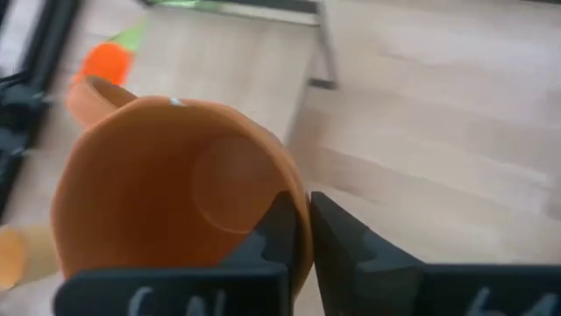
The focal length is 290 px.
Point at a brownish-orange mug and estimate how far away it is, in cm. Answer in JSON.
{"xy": [186, 219], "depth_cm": 15.6}
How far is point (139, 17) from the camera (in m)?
0.51
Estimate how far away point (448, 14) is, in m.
0.36
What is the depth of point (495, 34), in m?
0.34
